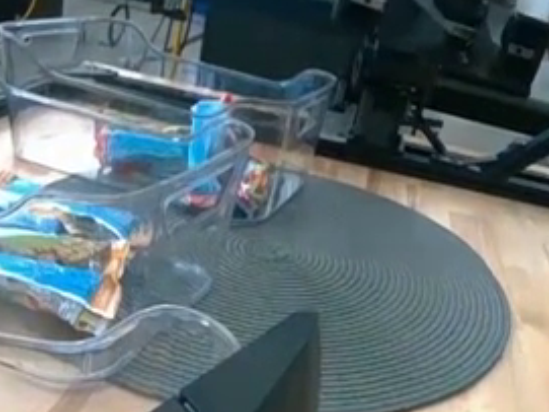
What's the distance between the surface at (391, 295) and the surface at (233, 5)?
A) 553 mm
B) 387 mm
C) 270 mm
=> A
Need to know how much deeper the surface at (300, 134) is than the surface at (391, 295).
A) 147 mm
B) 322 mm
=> A
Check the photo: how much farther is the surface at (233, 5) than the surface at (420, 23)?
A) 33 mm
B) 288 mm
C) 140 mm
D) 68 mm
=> B
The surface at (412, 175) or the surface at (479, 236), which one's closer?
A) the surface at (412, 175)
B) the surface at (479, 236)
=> B
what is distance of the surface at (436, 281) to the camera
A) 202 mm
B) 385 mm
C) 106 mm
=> B
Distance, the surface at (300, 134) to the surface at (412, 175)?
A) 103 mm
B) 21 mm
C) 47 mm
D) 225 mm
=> A
